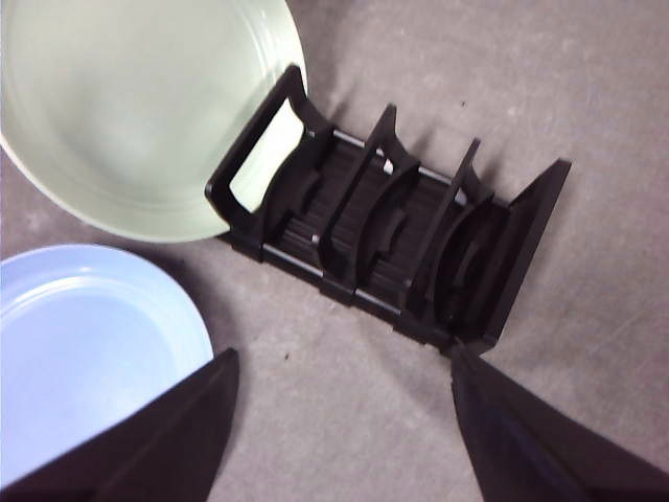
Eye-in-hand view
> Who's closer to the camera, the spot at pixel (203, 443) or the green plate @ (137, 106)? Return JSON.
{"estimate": "spot at pixel (203, 443)"}
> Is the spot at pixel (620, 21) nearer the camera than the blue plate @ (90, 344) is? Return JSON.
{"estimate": false}
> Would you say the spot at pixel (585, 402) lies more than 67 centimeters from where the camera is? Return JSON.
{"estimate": false}
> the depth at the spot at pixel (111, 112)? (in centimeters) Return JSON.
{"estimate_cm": 27.5}
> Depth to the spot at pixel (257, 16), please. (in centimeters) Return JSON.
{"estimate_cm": 31.5}
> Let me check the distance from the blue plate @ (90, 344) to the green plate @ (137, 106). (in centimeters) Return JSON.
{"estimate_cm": 15.7}
